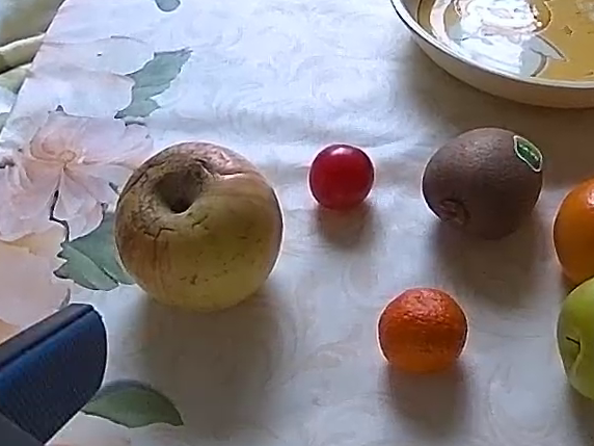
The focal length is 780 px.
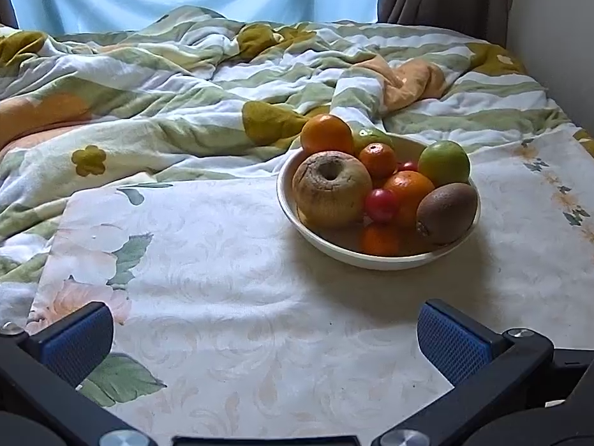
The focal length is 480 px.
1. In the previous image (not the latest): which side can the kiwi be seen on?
right
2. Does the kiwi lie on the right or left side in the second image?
right
